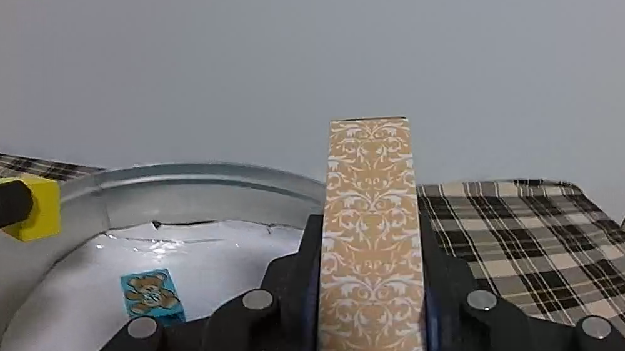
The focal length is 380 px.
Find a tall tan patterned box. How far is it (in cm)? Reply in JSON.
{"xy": [370, 247], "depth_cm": 9.6}
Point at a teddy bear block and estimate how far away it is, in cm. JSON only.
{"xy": [150, 295], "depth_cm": 17.1}
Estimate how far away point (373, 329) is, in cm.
8.1
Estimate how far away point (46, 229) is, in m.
0.139
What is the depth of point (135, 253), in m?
0.233
